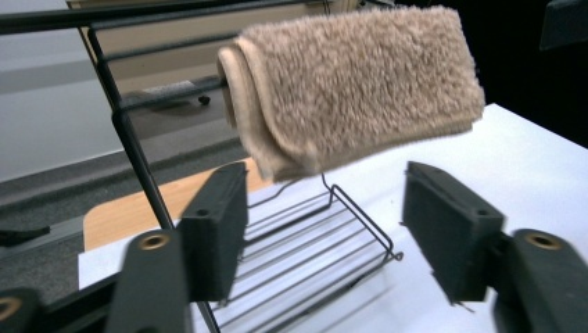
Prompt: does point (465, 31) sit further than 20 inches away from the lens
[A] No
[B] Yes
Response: [B]

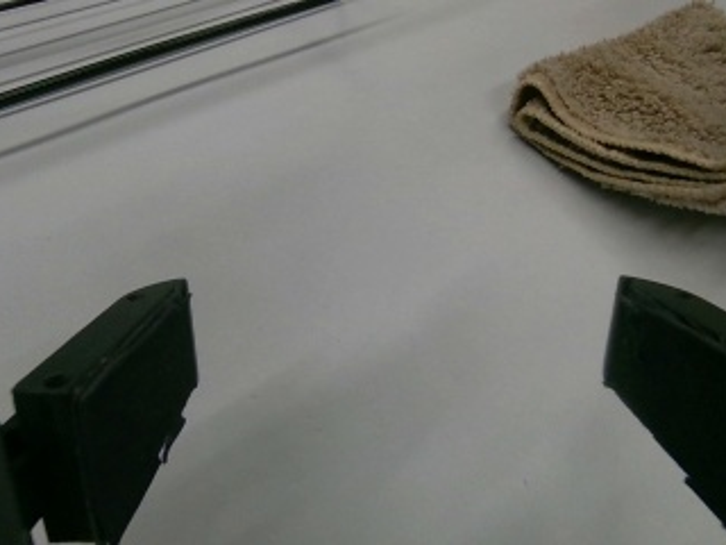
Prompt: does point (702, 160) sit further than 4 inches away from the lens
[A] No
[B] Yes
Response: [B]

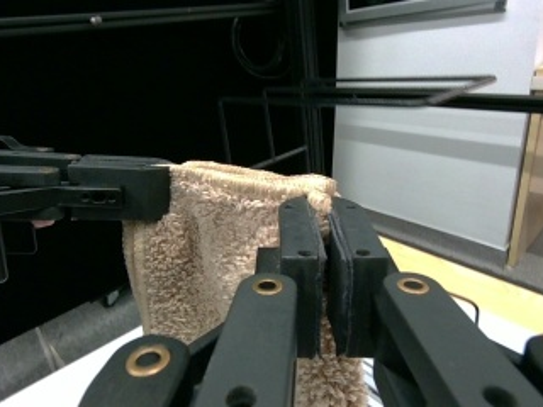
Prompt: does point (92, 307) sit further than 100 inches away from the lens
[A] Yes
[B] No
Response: [B]

